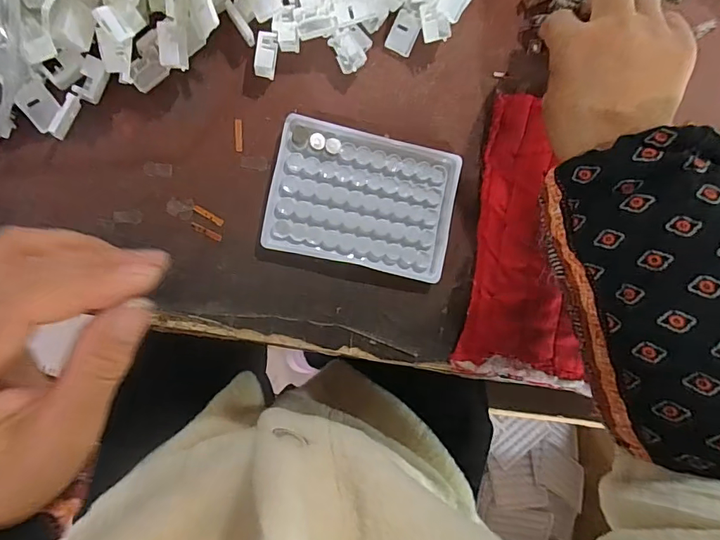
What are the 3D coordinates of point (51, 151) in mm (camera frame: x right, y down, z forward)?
(-198, -76, 279)

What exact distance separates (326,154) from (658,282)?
21.1cm

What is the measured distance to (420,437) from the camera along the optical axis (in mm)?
452

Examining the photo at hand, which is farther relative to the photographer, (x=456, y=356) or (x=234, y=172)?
(x=456, y=356)

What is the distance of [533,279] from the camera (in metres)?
0.358

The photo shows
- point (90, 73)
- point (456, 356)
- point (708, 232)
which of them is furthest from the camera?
point (456, 356)

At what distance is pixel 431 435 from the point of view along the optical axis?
45.3cm

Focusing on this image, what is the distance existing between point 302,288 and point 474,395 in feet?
0.969

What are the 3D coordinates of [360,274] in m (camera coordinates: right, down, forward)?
(-0.001, 0.003, 0.328)

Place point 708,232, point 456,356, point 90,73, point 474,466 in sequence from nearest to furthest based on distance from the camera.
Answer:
point 708,232 < point 90,73 < point 456,356 < point 474,466

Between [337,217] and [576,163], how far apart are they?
15.1cm

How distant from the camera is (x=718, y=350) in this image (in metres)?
0.245

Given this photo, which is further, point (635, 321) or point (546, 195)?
point (546, 195)

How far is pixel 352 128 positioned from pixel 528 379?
22.6 centimetres

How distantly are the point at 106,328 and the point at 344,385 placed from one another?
349 millimetres

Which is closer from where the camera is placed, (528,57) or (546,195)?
(546,195)

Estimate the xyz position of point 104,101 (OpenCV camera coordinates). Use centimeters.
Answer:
(-16.8, -11.1, 28.8)

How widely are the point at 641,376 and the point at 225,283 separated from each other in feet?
0.826

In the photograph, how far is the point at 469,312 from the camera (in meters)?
0.345

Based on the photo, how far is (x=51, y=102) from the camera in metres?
0.271

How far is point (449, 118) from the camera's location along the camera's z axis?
35.1 centimetres

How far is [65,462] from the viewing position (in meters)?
0.160

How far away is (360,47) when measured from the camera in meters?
0.326
